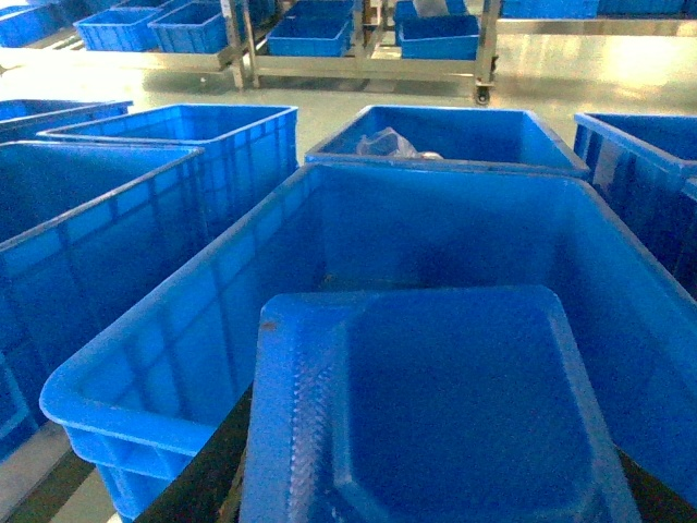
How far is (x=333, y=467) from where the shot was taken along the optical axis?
60 millimetres

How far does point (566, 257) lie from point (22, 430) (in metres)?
0.51

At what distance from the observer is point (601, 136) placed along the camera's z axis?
742 millimetres

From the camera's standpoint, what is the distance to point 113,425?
0.570ft

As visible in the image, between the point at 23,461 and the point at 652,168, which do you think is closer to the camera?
the point at 23,461

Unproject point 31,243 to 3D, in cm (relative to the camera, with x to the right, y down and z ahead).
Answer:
(-25.7, -2.3, 34.4)

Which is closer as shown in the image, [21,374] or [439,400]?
[439,400]

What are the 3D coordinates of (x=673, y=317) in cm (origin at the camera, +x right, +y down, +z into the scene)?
(18.6, 2.6, 25.9)

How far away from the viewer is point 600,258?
1.224ft

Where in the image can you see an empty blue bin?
[436,223]

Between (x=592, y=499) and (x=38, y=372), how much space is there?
0.42m

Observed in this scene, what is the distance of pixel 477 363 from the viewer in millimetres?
64

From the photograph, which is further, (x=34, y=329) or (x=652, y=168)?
(x=652, y=168)

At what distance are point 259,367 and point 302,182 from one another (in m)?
0.43

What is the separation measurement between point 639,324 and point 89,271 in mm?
455

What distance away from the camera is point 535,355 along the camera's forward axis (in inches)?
2.54

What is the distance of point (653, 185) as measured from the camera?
0.55m

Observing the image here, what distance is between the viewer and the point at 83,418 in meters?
0.18
